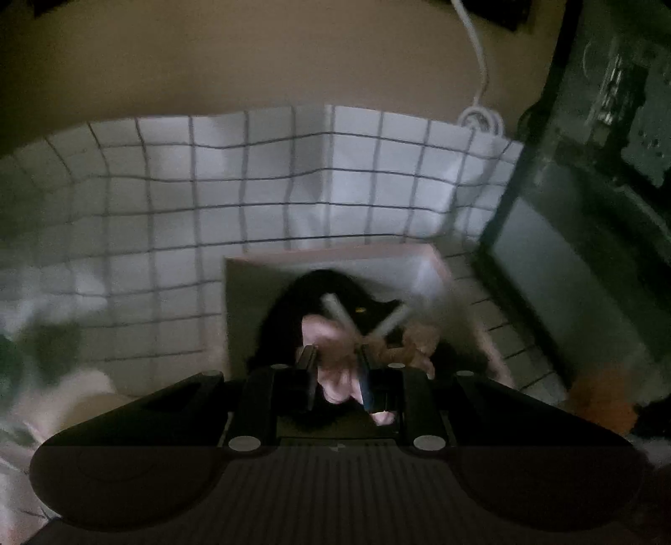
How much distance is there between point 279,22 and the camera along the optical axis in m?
0.20

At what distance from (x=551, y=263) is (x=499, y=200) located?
99 millimetres

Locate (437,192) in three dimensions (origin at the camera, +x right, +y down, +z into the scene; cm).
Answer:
(11.5, -9.5, 33.1)

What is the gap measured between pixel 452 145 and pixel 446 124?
0.080 feet

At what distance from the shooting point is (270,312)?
231mm

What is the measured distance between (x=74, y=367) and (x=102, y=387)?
0.04 meters

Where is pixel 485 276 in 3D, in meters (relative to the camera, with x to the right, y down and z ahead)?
(0.185, -0.001, 0.354)

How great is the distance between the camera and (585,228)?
223 millimetres

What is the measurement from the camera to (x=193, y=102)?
231 mm

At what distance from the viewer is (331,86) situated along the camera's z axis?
0.26 metres

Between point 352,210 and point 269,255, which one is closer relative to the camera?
point 269,255

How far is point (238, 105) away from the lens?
0.25m

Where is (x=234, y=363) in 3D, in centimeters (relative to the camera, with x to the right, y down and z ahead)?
(-6.2, 5.3, 18.1)

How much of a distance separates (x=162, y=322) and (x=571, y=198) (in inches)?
16.19

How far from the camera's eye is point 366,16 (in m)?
0.21

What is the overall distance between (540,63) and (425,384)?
41.6 cm

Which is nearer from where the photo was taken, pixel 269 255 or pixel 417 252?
pixel 269 255

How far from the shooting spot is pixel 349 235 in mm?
357

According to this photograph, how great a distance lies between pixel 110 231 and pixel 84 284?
5.9cm

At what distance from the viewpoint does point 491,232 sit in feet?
1.14

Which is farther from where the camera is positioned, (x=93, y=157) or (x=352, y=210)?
(x=352, y=210)
